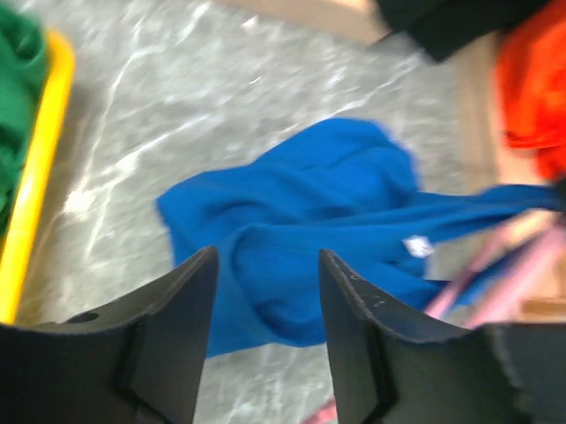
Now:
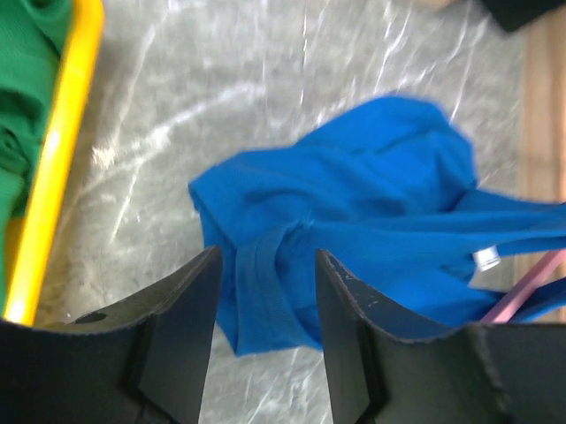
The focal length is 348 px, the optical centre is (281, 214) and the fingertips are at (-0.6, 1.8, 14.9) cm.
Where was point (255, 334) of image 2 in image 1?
[222, 335]
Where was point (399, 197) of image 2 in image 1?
[348, 204]
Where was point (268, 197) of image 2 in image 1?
[227, 209]
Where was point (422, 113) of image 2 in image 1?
[364, 131]
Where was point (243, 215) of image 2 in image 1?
[205, 226]
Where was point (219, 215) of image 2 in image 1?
[184, 227]
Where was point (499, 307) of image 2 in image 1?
[443, 294]
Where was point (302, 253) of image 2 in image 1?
[260, 253]
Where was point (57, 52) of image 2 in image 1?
[34, 95]
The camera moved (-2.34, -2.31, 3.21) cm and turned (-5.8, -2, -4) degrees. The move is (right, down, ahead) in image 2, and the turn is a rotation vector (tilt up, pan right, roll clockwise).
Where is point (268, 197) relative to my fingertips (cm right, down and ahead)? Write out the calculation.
In image 1: (227, 209)
Lens distortion: small
With the camera's turn undone = (227, 209) rotated by (5.8, 2, 4) degrees = (241, 170)
Shift in x = 241 − 268 = -27 px
Pixels from centre = 241 − 281 = -40 px
Depth = (focal length × move right − pixels from centre × move ahead) / shift = (348 × (-2.34) − (-40) × 3.21) / (-27) = (-814.32 − (-128.4)) / (-27) = -685.92 / (-27) = 25.4 cm
Right of the camera = (x − centre x) × depth / focal length = (268 − 281) × 25.4 / 348 = -0.9 cm
Down from the camera = (y − centre y) × depth / focal length = (197 − 214) × 25.4 / 348 = -1.2 cm
From the fingertips = (right, down, depth) − fingertips = (-0.9, -1.2, 25.4) − (-0.6, 1.8, 14.9) = (-0.3, -3.0, 10.5) cm
Between the fingers? no
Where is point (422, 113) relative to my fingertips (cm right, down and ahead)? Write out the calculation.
In image 1: (364, 131)
Lens distortion: small
With the camera's turn undone = (364, 131) rotated by (5.8, 2, 4) degrees = (387, 99)
Shift in x = 387 − 422 = -35 px
Pixels from centre = 387 − 281 = 106 px
Depth = (focal length × move right − pixels from centre × move ahead) / shift = (348 × (-2.34) − 106 × 3.21) / (-35) = (-814.32 − 340.26) / (-35) = -1154.58 / (-35) = 33.0 cm
Right of the camera = (x − centre x) × depth / focal length = (422 − 281) × 33.0 / 348 = 13.4 cm
Down from the camera = (y − centre y) × depth / focal length = (113 − 214) × 33.0 / 348 = -9.6 cm
From the fingertips = (right, down, depth) − fingertips = (13.4, -9.6, 33.0) − (-0.6, 1.8, 14.9) = (14.0, -11.4, 18.1) cm
Between the fingers? no
